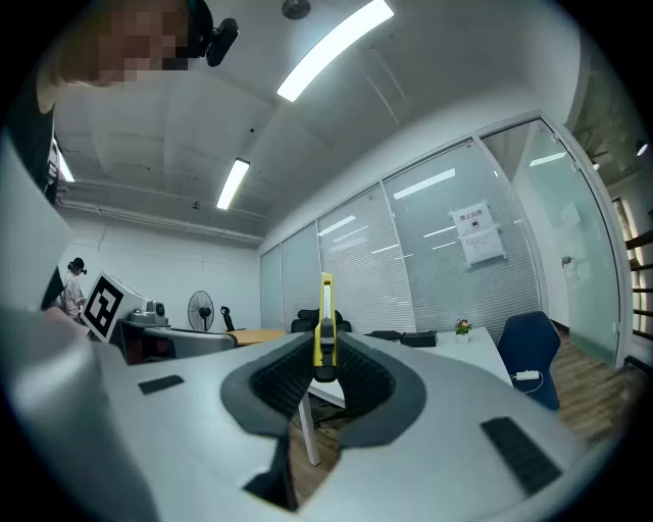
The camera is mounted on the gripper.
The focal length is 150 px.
How far from the camera would you say the spot at pixel (410, 261) is (m)?
=> 1.28 m
How far from the camera would you say the spot at pixel (424, 281) is (m)?
=> 1.17 m
Which of these is closer to the viewer: the spot at pixel (353, 284) or the spot at pixel (193, 277)?
=> The spot at pixel (353, 284)
Can you tell how far the spot at pixel (210, 264) is from the camera (m)?
=> 2.96 m
the depth at the spot at pixel (386, 275) (m)?
=> 1.42 m
